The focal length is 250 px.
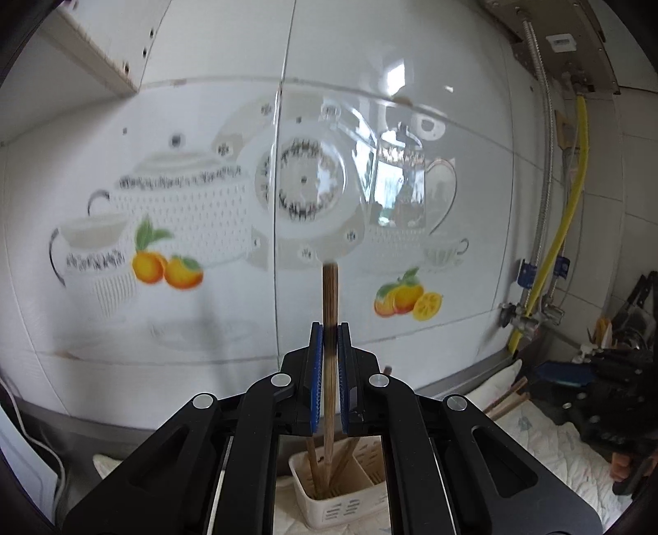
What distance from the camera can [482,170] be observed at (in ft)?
0.853

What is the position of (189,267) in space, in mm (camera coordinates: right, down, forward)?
(-114, 1, 181)

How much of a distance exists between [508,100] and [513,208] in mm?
172

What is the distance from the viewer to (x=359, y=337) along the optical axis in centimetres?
26.0

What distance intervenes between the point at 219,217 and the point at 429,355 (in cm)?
30.6

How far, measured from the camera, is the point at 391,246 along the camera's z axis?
0.793ft

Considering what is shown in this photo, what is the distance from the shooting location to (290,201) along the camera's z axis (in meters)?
0.196

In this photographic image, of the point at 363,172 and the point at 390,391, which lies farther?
the point at 363,172

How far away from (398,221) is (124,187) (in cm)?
24.6

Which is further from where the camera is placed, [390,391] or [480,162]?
[480,162]

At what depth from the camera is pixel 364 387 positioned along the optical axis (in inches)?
3.02

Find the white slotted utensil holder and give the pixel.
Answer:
(341, 506)

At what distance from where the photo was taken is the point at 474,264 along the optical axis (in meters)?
0.296

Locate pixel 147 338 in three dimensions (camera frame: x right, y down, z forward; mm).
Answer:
(-170, 66, 181)

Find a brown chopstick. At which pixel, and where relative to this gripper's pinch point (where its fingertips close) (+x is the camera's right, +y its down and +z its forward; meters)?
(330, 296), offset (-0.001, -0.018, 0.006)

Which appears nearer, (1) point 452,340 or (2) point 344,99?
(2) point 344,99

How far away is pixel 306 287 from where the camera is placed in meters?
0.223

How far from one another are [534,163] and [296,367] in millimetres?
470

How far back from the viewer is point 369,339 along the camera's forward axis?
0.875ft
